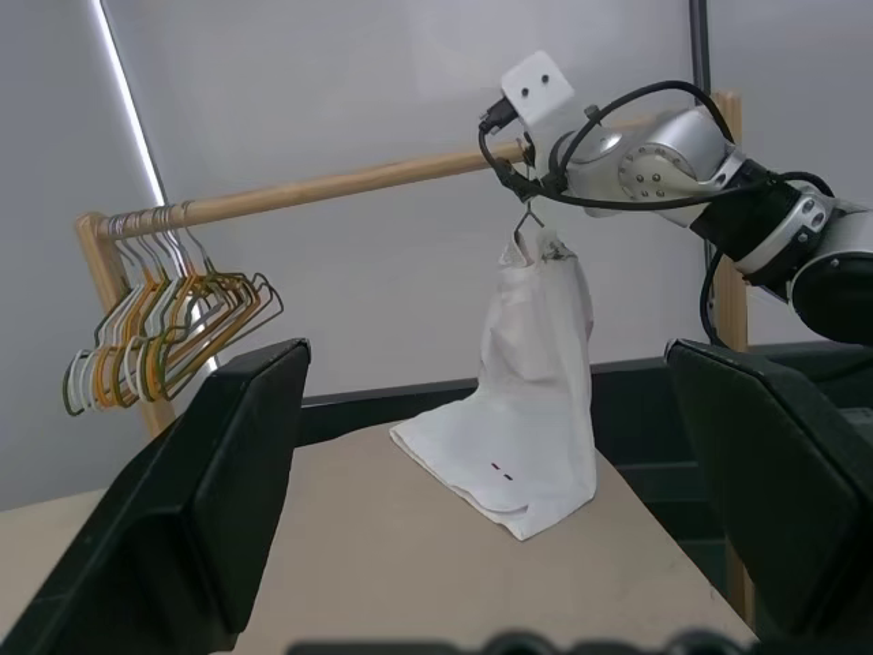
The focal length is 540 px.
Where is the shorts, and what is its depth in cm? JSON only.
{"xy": [525, 395], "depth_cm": 63.9}
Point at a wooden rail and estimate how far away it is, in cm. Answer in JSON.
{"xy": [340, 183], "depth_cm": 65.4}
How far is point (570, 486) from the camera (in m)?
0.493
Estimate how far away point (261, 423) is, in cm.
7.6
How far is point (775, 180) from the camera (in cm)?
32.5
